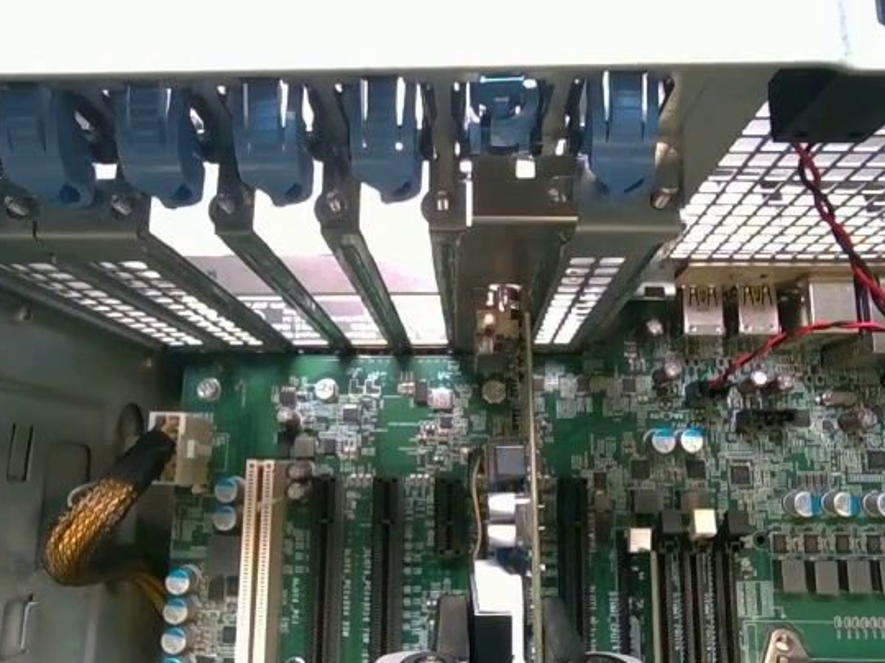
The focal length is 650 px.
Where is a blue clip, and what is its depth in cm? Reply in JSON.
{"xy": [160, 148], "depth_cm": 11.0}
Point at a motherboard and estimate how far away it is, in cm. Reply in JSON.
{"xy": [775, 529], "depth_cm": 21.2}
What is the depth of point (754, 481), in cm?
21.5
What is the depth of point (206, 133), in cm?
11.8
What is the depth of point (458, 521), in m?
0.21
